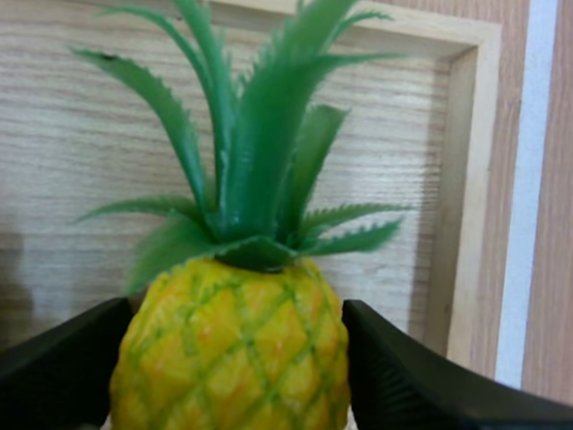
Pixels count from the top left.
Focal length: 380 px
What distance separates the yellow pineapple near (234, 359) from the spot at (387, 281)? Report lengths in centimetres. Answer in JSON.
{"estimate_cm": 8.0}
Where along the depth axis is the yellow pineapple near (234, 359), counting from the camera? Report lengths in centimetres. Answer in JSON.
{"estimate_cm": 7.0}
depth check: the spot at (376, 86) vs the spot at (204, 2), which is farther
Answer in JSON.
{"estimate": "spot at (376, 86)"}
From this vantage point, how far off is the spot at (214, 268)? Report lengths in centimetres. Answer in JSON.
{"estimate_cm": 8.0}
Is the spot at (60, 134) or the spot at (428, 383) the nearer one? Answer in JSON.
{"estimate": "spot at (428, 383)"}
I want to know how far the spot at (387, 281) is from the camera. Report lengths in centimetres. Answer in JSON.
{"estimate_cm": 13.6}
Compute the norm of the vector from the spot at (376, 86) to the spot at (204, 2). Report lengths in centimetres. Answer in JSON.
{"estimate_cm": 6.3}
Give the depth of the spot at (354, 195) relative to the camera. Report lengths in centimetres. Answer in JSON.
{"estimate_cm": 13.3}
